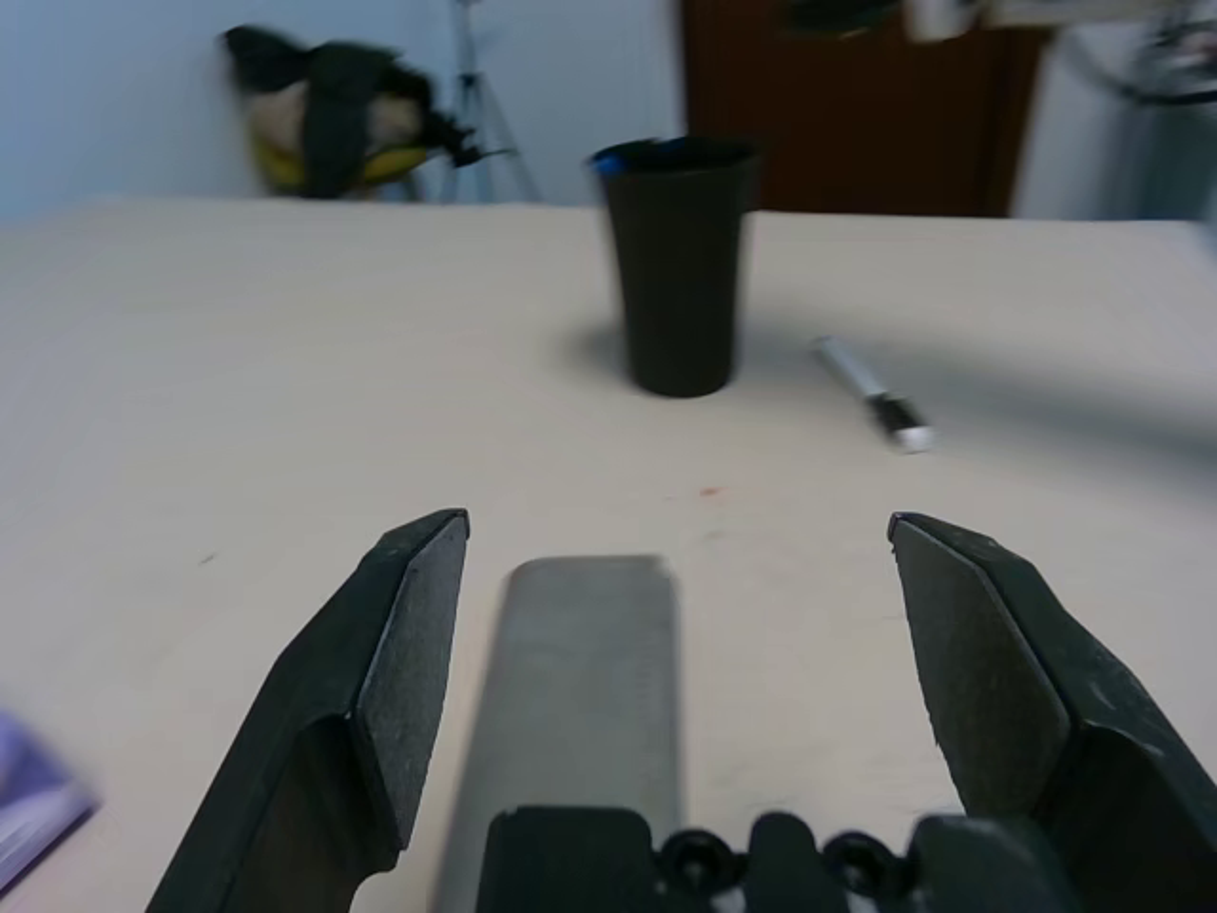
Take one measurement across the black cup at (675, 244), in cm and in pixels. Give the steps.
Physical size ≈ 13.1 cm
Edges: (675, 141), (675, 396)
Size in pixels = 396 − 141 = 255 px
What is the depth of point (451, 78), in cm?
212.9
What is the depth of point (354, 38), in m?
1.805
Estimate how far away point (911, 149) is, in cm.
176.9
